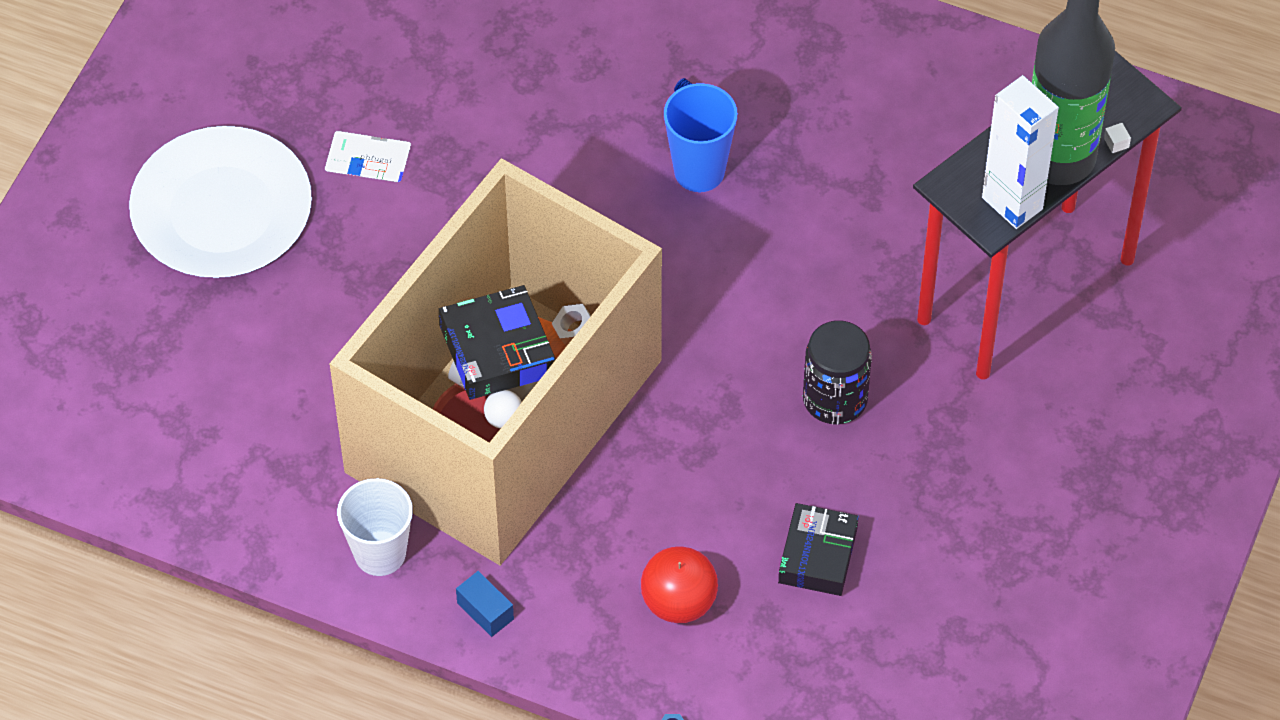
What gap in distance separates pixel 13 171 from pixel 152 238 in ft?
2.809

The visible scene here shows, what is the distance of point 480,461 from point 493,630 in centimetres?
21.0

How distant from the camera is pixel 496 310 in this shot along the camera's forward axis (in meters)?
3.962

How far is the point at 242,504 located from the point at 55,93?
1.188 meters

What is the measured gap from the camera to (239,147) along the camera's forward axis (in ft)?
13.975

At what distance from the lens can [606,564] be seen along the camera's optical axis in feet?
13.127

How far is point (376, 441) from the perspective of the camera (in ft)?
12.953

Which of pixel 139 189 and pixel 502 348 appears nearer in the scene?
pixel 502 348

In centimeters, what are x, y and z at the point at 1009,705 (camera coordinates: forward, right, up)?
(391.5, 37.5, -35.0)

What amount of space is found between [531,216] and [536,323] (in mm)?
133

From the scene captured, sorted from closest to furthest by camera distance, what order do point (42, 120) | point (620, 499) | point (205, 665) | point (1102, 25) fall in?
point (1102, 25) → point (620, 499) → point (205, 665) → point (42, 120)

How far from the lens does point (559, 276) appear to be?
4091 millimetres

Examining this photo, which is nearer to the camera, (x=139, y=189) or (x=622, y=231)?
(x=622, y=231)

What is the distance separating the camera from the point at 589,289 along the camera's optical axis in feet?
13.361

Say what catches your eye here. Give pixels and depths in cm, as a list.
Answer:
- ball [501, 407]: 392.9 cm
- nut [569, 318]: 405.0 cm

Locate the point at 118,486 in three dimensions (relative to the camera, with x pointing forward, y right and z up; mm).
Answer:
(4051, -547, -133)

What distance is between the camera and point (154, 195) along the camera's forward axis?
166.46 inches

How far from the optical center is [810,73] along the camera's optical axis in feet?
14.191
